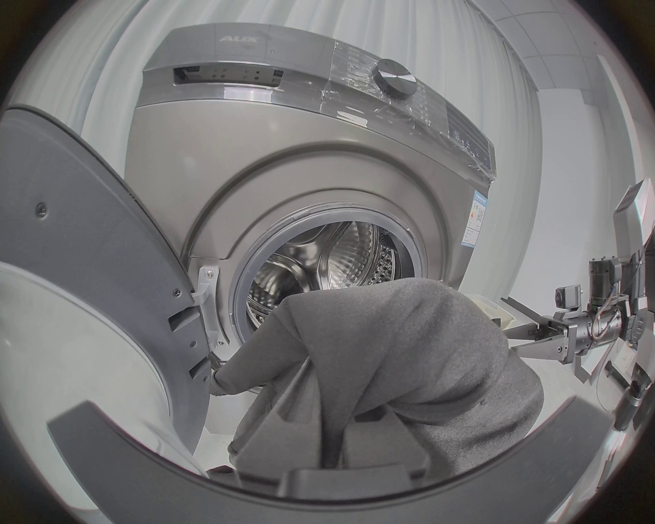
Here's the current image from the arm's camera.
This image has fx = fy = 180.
Prompt: Estimate the distance that separates the point at (302, 112) and the point at (228, 191). Give it in centimeters. Reply in plain English.
Response: Roughly 11.4 cm in a straight line.

Prompt: Need depth of the point at (384, 199) from the camera. Give it in centimeters. Reply in plain English.
Response: About 22.6 cm.

Prompt: How far from the camera would you say the point at (302, 112) is (centimeters)? Reply in plain English.
Response: Roughly 15.0 cm.

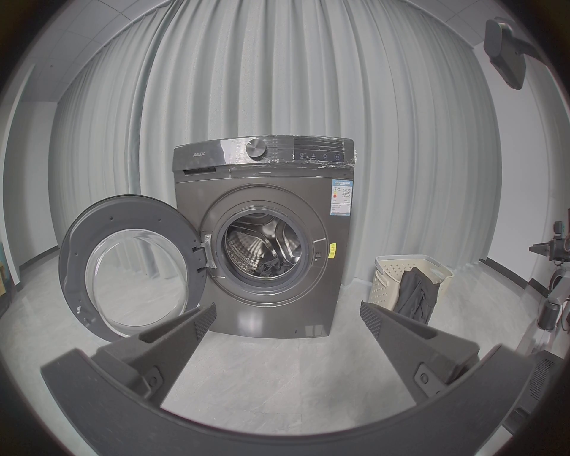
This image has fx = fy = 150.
Prompt: Estimate the distance that separates the point at (344, 287) and the point at (209, 148). Give it in centimeters. Reply in plain English.
Response: Roughly 114.2 cm in a straight line.

Prompt: Need depth of the point at (245, 272) from the camera. Give it in centimeters. Reply in plain English.
Response: About 62.8 cm.

Prompt: How far from the camera would you say the point at (209, 148) is (centimeters)? Reply in plain English.
Response: Roughly 41.9 cm.

